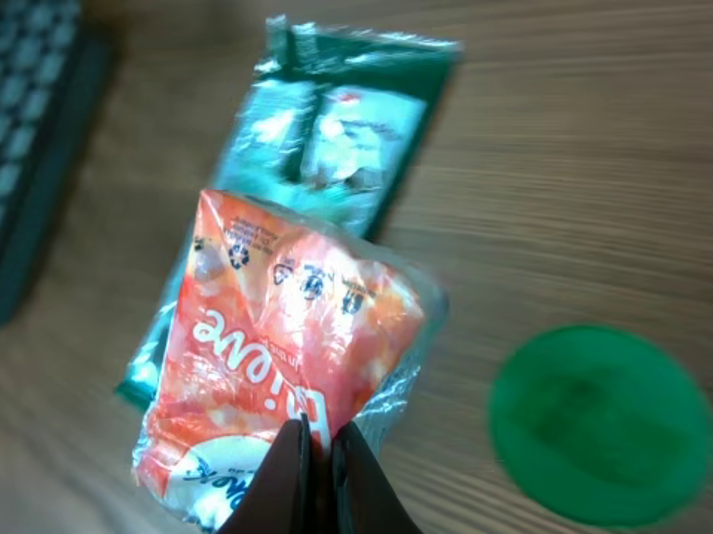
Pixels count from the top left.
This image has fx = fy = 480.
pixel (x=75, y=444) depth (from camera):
36 centimetres.
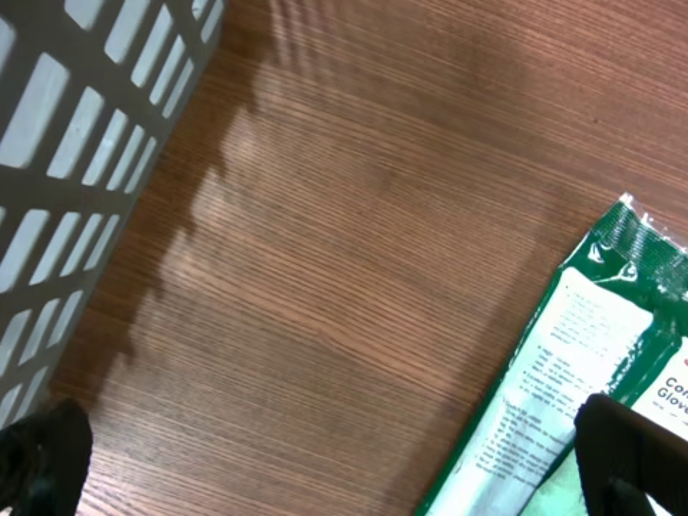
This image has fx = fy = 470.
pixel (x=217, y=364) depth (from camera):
25 centimetres.
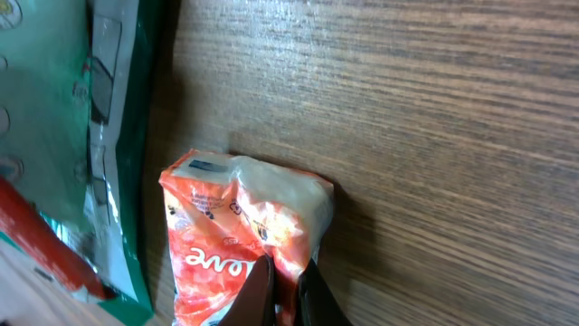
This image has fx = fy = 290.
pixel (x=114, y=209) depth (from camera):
13 centimetres.
